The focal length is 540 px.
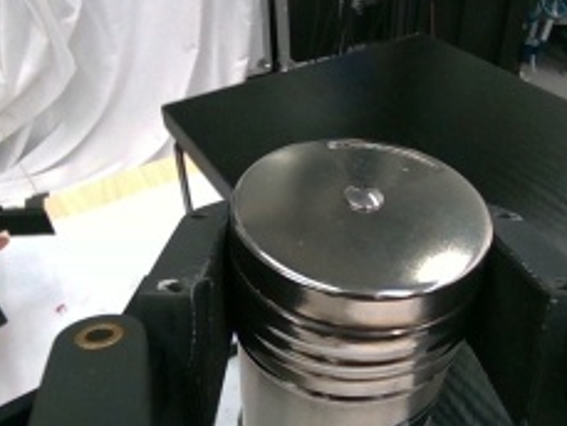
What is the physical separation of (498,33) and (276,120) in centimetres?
195.1

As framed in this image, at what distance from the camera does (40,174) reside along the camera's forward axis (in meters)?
1.767

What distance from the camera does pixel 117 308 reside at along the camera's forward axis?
0.486m

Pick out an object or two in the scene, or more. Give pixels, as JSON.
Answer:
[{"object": "cylinder", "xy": [355, 315]}]

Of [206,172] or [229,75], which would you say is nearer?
[206,172]

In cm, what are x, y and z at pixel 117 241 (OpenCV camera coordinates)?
(-17.0, 2.9, 55.9)

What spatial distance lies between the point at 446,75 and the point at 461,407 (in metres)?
0.234

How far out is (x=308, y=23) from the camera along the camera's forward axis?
2.005 m

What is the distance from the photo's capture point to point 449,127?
0.287 meters

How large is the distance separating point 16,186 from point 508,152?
1.721m

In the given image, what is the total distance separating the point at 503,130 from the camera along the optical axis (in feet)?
0.927

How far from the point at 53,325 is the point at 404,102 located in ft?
1.173

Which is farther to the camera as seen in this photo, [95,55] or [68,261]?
[95,55]

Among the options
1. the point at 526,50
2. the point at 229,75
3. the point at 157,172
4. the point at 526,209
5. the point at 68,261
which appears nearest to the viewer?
the point at 526,209

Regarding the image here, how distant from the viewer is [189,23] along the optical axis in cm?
172.6

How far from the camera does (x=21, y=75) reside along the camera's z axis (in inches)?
62.97

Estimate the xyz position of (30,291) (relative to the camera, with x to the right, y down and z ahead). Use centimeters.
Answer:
(-23.6, 7.3, 50.9)

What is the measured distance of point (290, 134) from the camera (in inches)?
11.32
